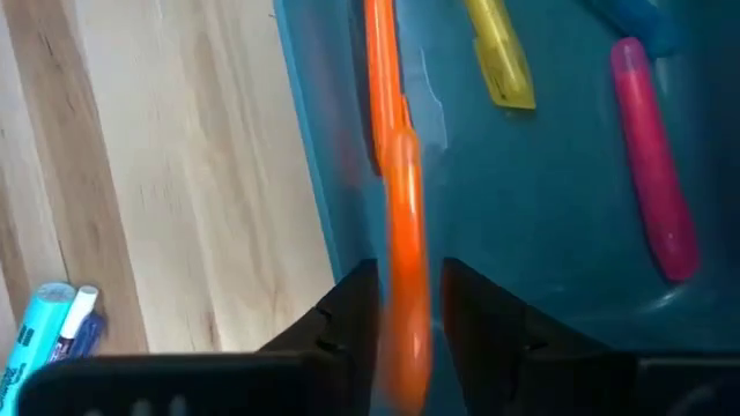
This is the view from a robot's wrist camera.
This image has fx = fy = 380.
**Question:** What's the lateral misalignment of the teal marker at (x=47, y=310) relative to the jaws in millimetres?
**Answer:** left by 180 mm

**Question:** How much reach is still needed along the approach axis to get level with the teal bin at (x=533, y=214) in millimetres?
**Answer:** about 47 mm

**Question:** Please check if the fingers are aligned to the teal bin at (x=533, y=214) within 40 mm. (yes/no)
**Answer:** no

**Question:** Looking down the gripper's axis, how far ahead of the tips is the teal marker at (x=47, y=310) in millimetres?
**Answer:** about 64 mm

